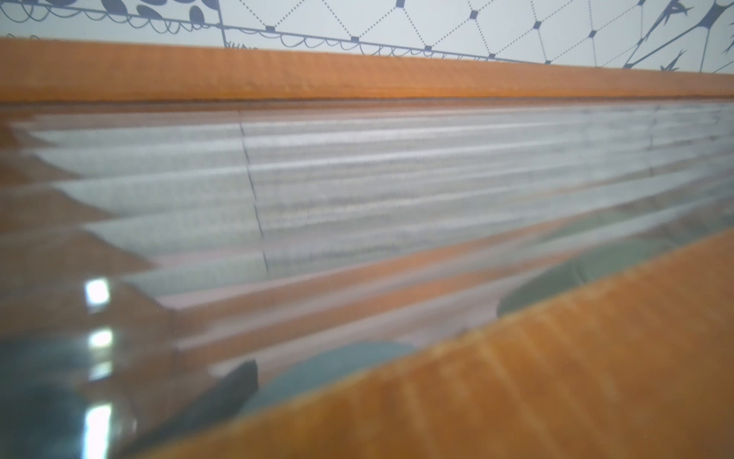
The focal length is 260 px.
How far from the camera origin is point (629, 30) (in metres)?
0.26

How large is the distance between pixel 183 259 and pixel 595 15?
37.2cm

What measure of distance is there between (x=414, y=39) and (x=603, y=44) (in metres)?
0.21

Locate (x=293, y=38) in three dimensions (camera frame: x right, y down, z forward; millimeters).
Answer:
(-55, -139, 206)

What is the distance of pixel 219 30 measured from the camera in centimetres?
19.3

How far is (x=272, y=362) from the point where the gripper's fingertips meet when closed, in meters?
0.07

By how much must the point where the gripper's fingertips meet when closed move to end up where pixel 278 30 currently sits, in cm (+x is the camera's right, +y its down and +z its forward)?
(-6.5, -19.1, 10.6)

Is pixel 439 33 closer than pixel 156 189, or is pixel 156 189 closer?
pixel 156 189

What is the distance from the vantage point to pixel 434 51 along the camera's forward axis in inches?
9.20

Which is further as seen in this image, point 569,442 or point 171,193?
point 171,193

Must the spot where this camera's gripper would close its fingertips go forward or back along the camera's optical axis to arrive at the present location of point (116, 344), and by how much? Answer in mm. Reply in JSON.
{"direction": "back", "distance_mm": 60}

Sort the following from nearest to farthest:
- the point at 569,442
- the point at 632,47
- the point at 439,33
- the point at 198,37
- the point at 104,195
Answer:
the point at 569,442
the point at 104,195
the point at 198,37
the point at 439,33
the point at 632,47

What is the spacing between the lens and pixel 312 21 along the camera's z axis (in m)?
0.20

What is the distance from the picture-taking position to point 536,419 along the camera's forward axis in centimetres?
2.7

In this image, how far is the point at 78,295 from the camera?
1.50 inches

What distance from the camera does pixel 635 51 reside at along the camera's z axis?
0.28 metres

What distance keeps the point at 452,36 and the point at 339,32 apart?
0.333 feet

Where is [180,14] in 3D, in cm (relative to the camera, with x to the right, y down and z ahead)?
(-13.0, -13.9, 18.3)

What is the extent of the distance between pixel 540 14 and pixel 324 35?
196mm

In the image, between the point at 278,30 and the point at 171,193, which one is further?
the point at 278,30

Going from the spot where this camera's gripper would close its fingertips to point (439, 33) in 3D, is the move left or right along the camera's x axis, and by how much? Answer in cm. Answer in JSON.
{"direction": "right", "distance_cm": 6.8}

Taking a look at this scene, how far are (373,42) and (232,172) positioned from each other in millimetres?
216

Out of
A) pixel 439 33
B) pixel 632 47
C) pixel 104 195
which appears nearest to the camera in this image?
pixel 104 195

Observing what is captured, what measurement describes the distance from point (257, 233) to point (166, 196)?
18mm

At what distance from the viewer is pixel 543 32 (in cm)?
24.3

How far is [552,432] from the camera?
0.03 meters

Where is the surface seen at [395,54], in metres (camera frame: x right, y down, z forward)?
(0.029, -0.140, 0.228)
